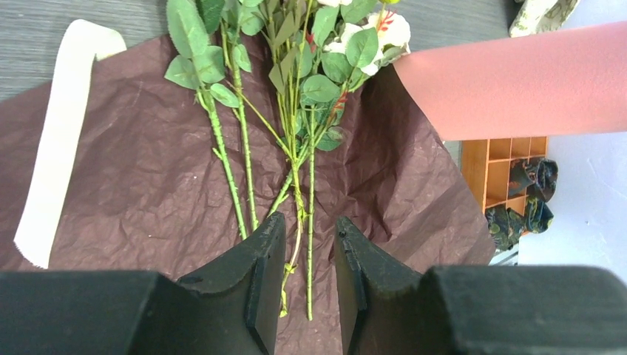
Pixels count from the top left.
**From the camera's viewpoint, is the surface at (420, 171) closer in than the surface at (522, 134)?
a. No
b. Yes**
a.

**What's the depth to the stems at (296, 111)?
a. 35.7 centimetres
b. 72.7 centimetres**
a.

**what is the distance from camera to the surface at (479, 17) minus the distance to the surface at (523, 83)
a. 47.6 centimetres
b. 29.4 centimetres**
b.

